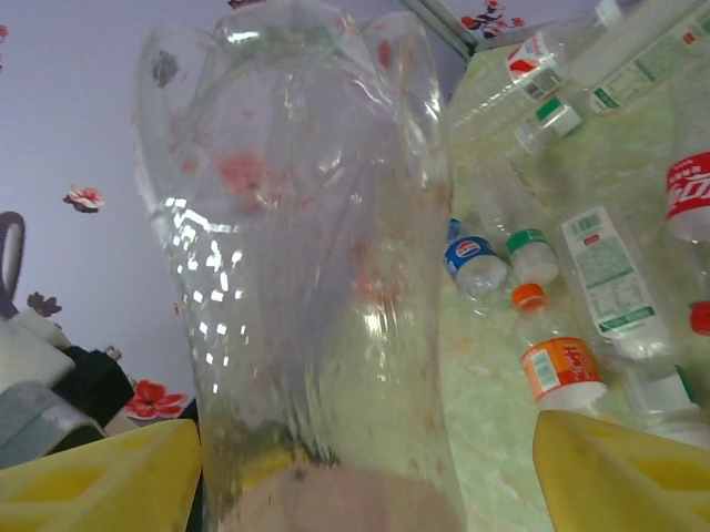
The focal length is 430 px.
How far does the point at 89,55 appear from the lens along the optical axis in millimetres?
545

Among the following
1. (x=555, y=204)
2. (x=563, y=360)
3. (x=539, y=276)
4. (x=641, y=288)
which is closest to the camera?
(x=641, y=288)

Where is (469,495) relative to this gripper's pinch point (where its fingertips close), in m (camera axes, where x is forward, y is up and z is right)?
(0.338, -0.194, 0.110)

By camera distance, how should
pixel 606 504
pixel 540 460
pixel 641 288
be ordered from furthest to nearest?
pixel 641 288
pixel 540 460
pixel 606 504

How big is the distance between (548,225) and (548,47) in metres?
0.210

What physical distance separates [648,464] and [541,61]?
52.8cm

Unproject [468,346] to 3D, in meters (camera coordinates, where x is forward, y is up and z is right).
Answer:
(0.500, -0.092, 0.128)

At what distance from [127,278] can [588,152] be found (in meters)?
0.636

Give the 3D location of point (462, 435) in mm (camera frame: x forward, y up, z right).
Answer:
(465, -182, 112)

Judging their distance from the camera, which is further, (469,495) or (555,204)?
(555,204)

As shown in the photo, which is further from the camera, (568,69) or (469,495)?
(568,69)

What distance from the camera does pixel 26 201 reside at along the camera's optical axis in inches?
22.01

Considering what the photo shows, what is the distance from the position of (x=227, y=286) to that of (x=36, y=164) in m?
0.615

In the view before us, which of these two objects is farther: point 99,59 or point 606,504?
point 99,59

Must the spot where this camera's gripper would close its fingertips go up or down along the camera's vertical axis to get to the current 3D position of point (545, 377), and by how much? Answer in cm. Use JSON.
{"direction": "down", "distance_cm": 5.4}

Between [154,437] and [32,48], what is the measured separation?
640mm

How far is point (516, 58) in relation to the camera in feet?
1.694

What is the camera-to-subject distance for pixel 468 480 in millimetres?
438

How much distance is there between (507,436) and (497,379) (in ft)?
0.188

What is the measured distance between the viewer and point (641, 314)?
1.030ft

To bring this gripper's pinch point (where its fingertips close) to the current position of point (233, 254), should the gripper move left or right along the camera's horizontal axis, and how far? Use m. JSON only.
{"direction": "left", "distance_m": 0.029}

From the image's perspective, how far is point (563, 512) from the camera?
0.267 feet

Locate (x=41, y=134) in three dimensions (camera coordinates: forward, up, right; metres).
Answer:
(0.547, 0.169, -0.405)

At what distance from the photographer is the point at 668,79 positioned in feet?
1.387

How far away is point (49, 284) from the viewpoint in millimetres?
597

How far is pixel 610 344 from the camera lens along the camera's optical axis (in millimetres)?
331

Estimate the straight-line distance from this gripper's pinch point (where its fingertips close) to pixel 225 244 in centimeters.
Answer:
5.2
